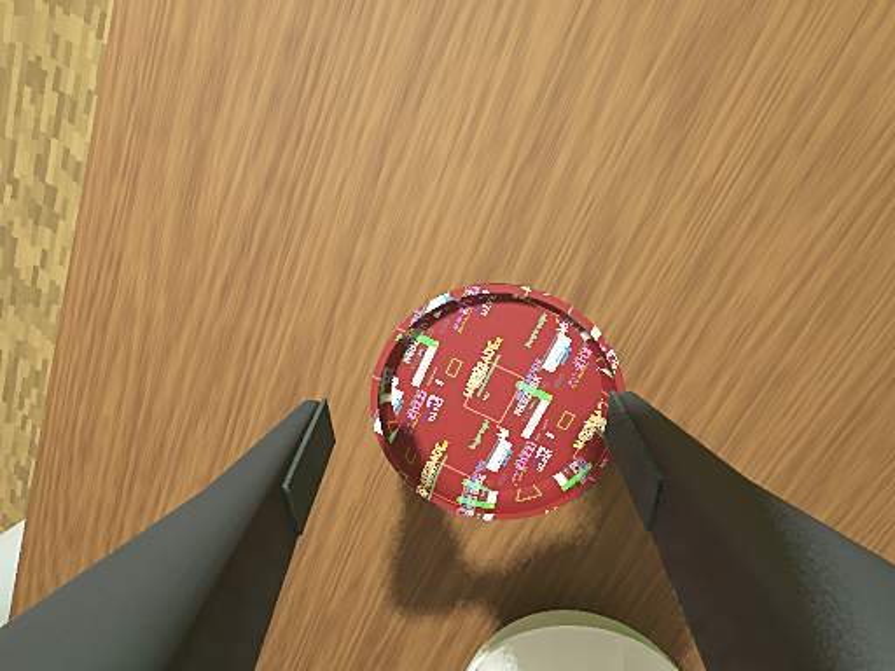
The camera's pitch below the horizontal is 74°.
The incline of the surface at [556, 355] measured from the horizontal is 0°.
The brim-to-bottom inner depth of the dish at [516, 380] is 0.011 m.
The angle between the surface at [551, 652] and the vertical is 90°.
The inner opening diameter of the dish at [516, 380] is 0.092 m.
